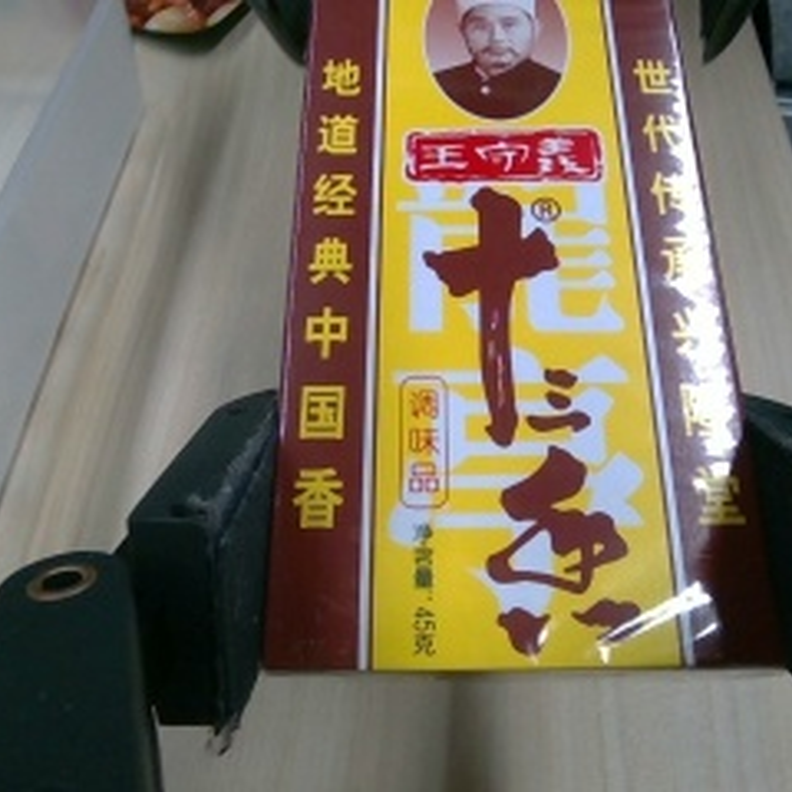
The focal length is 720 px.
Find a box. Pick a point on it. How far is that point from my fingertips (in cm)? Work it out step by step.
Where the fingertips would meet: pixel (503, 444), depth ≈ 11.4 cm
Box: pixel (516, 529), depth ≈ 7.7 cm
Forward = object depth − fingertip depth = 7.7 − 11.4 = -3.7 cm
Right of the fingertips ≈ -0.2 cm
Down from the fingertips ≈ 0.7 cm
Distance = √(forward² + right² + down²) = √((-3.7)² + (-0.2)² + 0.7²) = 3.8 cm
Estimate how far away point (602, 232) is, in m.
0.089
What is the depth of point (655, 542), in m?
0.076
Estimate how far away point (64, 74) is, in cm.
18.5
